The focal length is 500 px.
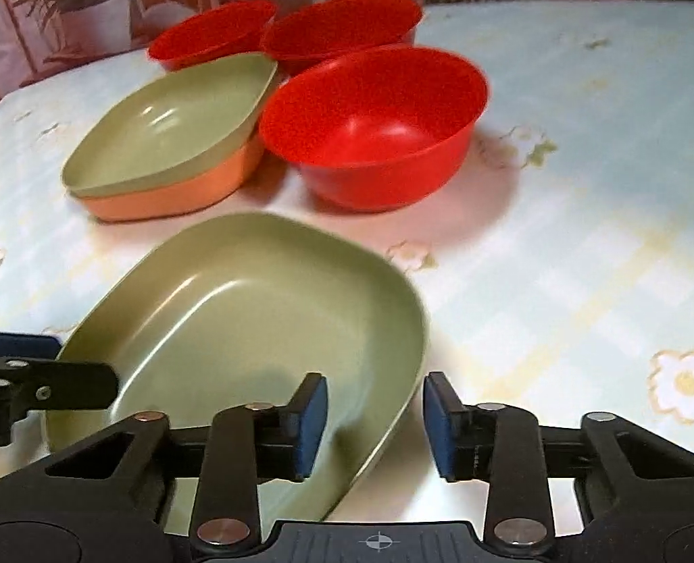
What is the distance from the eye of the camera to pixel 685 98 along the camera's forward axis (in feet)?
0.889

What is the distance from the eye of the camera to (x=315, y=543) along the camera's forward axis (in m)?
0.056

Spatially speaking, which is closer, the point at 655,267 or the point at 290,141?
the point at 655,267

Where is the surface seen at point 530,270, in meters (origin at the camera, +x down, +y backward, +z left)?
(-0.005, -0.213, -0.081)

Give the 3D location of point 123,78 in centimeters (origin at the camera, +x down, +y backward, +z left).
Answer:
(-21.8, -48.2, 24.8)

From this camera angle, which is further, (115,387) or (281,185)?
(281,185)

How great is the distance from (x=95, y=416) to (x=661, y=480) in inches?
7.58

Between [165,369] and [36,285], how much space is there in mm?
160

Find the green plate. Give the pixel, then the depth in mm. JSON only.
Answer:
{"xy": [248, 320], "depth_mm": 202}

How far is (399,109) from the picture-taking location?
11.05 inches

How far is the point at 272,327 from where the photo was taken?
0.197m

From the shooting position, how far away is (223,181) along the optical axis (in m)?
0.272

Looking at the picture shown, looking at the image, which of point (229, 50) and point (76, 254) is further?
point (229, 50)

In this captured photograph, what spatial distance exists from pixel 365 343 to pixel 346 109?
16.4cm

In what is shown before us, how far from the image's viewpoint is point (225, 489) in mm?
67

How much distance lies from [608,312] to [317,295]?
0.121 m

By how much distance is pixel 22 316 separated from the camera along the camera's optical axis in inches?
10.60

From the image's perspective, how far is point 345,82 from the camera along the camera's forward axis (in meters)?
0.283
